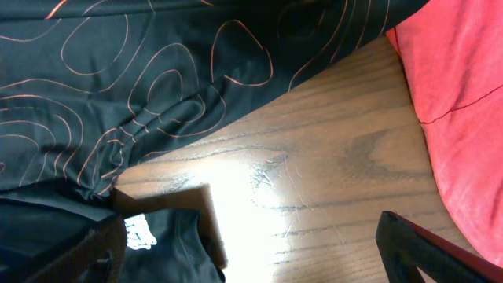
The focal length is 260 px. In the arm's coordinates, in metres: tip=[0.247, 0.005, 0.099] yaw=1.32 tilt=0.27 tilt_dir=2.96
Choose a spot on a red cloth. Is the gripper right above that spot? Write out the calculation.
Red cloth: at (449, 36)
Going straight down, the gripper lands at: (252, 161)
Gap right in the image ≈ 0.134 m
Gap up in the image ≈ 0.093 m
Image right, in the arm's axes = (cos(yaw), sin(yaw)) = (cos(1.32), sin(1.32)) = (0.248, 0.969)
Image up, in the arm's axes = (-sin(yaw), cos(yaw)) = (-0.969, 0.248)
Move = gap right · image right + gap up · image up = 0.134 · (0.248, 0.969) + 0.093 · (-0.969, 0.248) = (-0.057, 0.153) m
Target = tip + move = (0.247, 0.005) + (-0.057, 0.153) = (0.190, 0.158) m
Length of the move = √((-0.057)² + 0.153²) = 0.163 m
Lined up (within 0.02 m)? 0.163 ≥ 0.02, so no
